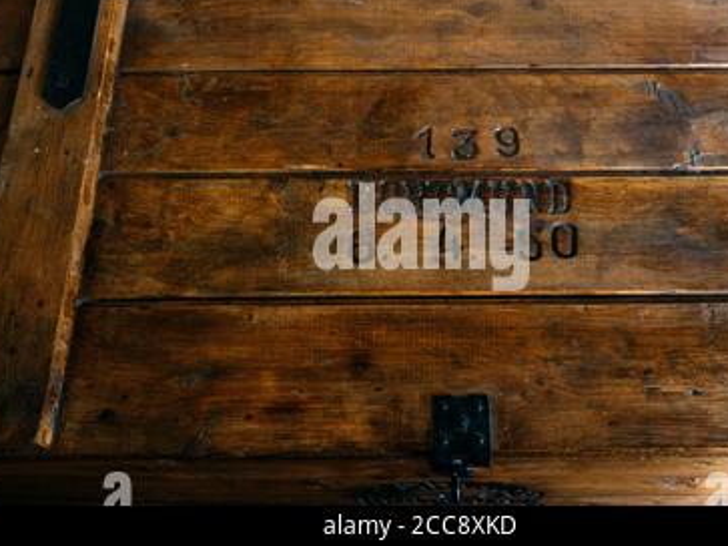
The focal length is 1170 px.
Q1. will need to grip the metal latch plate seen at x=462, y=432, how wide is it
In m, please. Tell me briefly.
A1. The physical width of the metal latch plate seen at x=462, y=432 comes out to 0.041m.

